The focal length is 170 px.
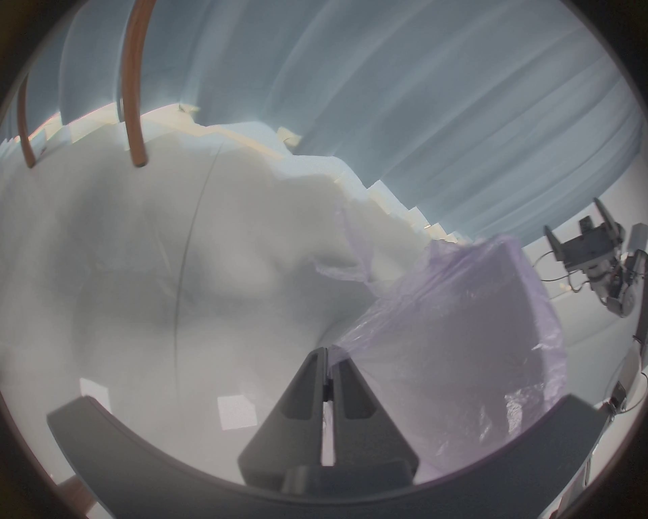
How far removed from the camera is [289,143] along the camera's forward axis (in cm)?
32.5

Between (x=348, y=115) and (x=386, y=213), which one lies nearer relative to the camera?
(x=348, y=115)

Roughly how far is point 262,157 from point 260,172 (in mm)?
54

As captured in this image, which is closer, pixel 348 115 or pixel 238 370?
pixel 238 370

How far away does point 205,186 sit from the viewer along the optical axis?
0.244 meters

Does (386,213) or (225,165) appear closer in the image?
(225,165)

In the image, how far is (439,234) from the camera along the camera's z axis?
796 millimetres

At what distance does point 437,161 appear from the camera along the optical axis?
431 mm

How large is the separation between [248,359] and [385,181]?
0.611m

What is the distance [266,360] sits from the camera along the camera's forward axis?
0.653 feet

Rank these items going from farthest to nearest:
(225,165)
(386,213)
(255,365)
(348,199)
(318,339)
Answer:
(386,213) → (348,199) → (225,165) → (318,339) → (255,365)

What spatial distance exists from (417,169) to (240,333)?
2.019ft

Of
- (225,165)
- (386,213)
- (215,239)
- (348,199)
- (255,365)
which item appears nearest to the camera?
(255,365)

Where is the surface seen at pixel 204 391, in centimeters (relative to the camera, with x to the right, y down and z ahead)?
(-13.6, 14.7, 14.4)

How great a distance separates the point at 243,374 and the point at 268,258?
164mm

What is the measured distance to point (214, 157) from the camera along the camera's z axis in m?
0.274

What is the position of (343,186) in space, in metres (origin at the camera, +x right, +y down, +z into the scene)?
(0.053, -0.208, 0.471)

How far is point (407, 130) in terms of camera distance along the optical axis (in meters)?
0.329

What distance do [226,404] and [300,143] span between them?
0.444m

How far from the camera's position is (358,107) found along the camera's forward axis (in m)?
0.296

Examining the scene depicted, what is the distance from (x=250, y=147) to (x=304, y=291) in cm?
34.1

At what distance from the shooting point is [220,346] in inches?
6.95

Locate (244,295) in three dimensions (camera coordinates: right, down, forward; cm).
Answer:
(-10.7, 4.6, 21.9)
